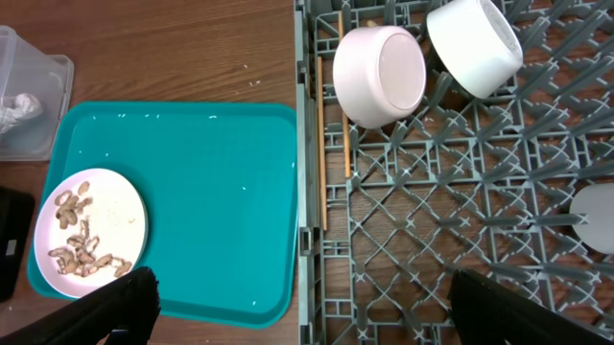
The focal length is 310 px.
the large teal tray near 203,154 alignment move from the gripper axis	15.3 centimeters to the left / 10.0 centimeters down
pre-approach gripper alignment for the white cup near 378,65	7.3 centimeters to the right / 3.8 centimeters up
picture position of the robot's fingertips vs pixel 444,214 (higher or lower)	lower
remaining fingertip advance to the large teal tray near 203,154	36.2 centimeters
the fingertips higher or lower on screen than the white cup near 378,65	lower
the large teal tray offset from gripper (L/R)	15.3 centimeters to the left
